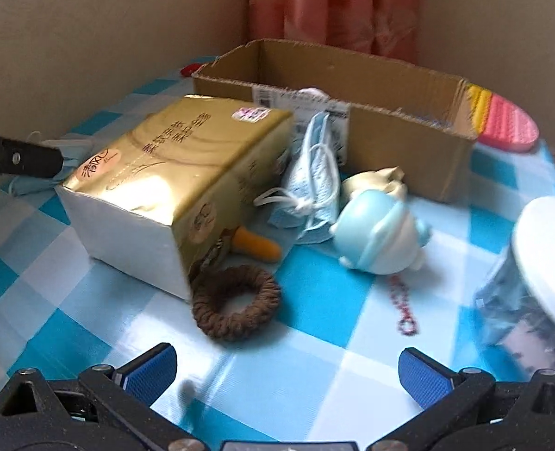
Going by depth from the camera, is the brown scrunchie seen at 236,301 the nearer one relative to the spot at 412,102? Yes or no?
Yes
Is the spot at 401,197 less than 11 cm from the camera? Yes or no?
No
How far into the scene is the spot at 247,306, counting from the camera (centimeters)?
16.5
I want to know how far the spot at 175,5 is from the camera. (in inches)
17.1
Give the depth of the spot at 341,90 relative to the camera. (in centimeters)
34.4
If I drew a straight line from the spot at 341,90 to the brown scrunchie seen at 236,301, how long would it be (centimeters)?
26.2
